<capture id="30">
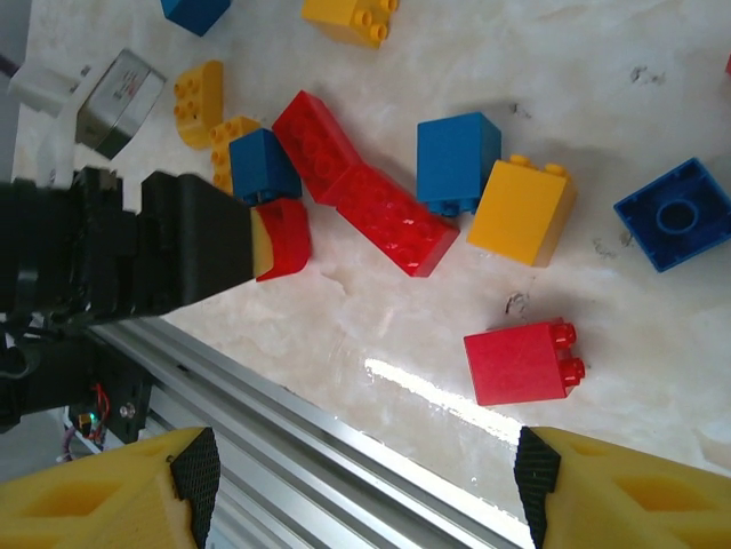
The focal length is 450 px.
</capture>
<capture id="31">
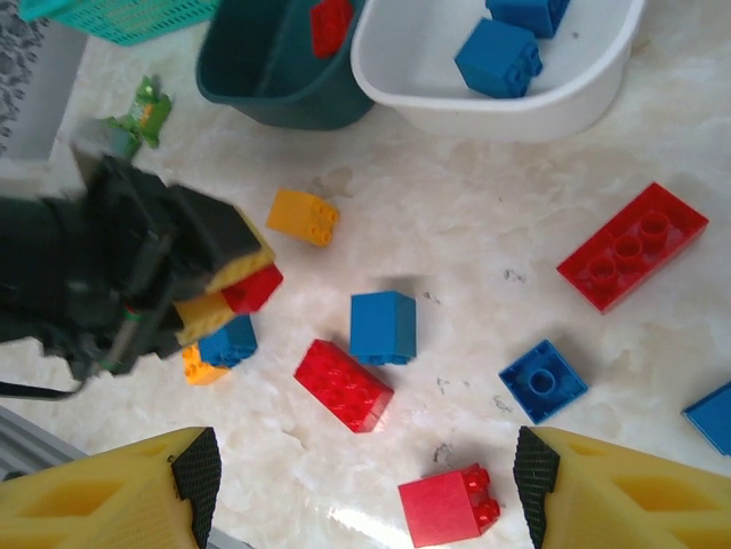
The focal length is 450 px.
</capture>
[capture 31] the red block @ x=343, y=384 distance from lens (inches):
11.3
